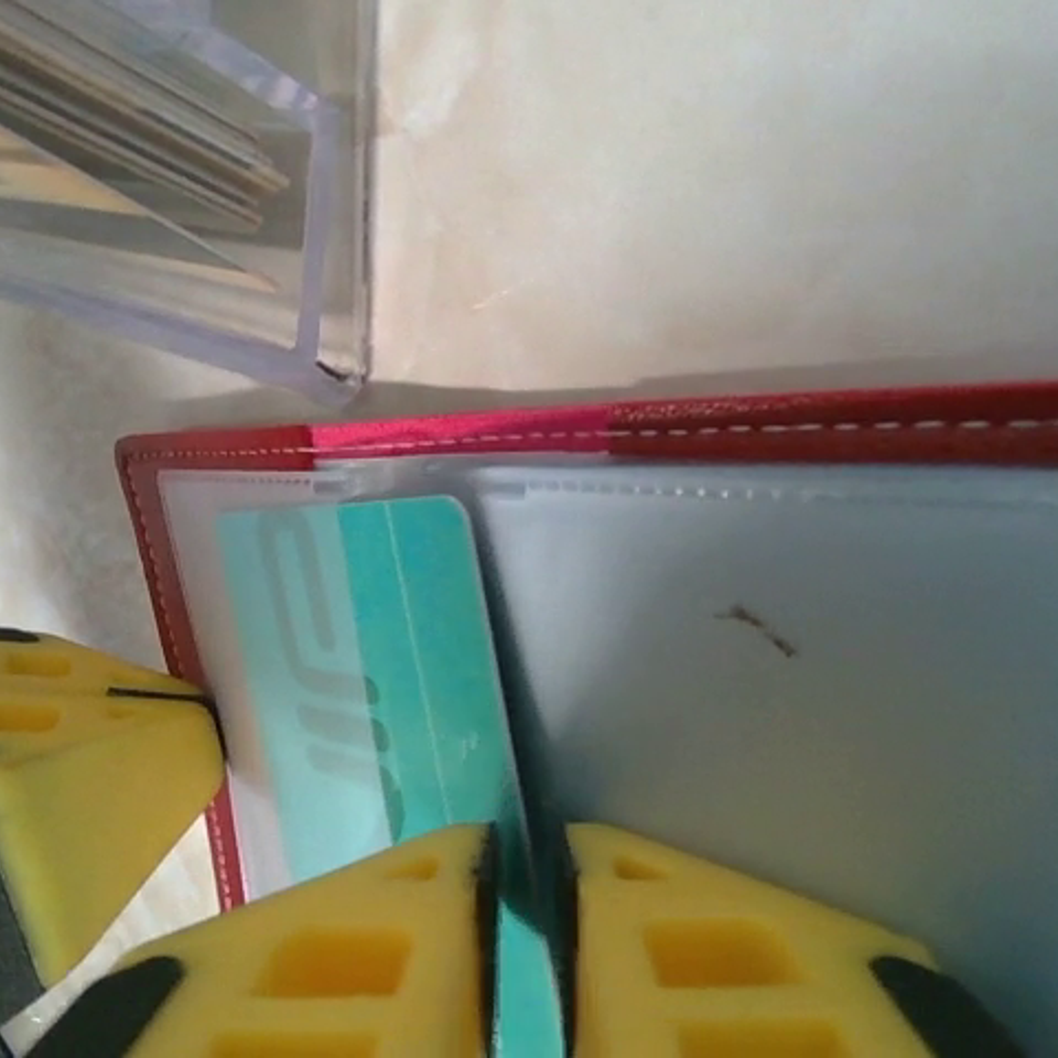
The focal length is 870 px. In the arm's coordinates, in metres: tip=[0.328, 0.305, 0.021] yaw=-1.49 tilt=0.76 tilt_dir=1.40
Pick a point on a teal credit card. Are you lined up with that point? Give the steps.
Teal credit card: at (371, 662)
Spot straight below the gripper: (530, 866)
Gap right in the picture: about -0.026 m
Gap up in the picture: about 0.016 m
Picture right, in the arm's axes = (cos(yaw), sin(yaw)) = (cos(-1.49), sin(-1.49)) = (0.081, -0.997)
Picture up, in the arm's axes = (-sin(yaw), cos(yaw)) = (0.997, 0.081)
Move = gap right * picture right + gap up * picture up = -0.026 * (0.081, -0.997) + 0.016 * (0.997, 0.081) = (0.014, 0.027) m
Target = tip + move = (0.328, 0.305) + (0.014, 0.027) = (0.342, 0.332) m
Distance to move = sqrt(0.014^2 + 0.027^2) = 0.030 m
Lined up (within 0.02 m)? 0.030 >= 0.02, so no
